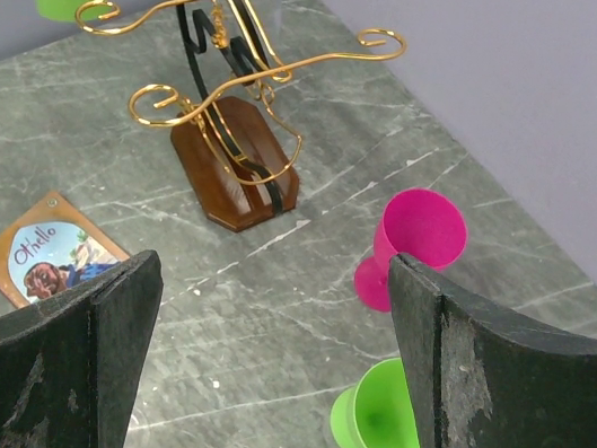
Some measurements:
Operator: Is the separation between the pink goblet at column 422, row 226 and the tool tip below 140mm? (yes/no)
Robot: no
